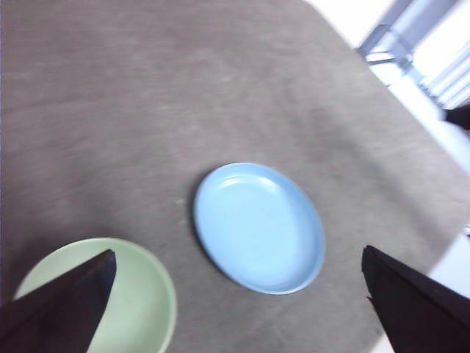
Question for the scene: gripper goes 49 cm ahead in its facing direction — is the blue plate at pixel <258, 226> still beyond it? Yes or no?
No.

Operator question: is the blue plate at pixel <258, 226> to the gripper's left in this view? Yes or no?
No.

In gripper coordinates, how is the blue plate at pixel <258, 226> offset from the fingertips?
Right: 2.6 cm; down: 16.9 cm; forward: 33.0 cm.

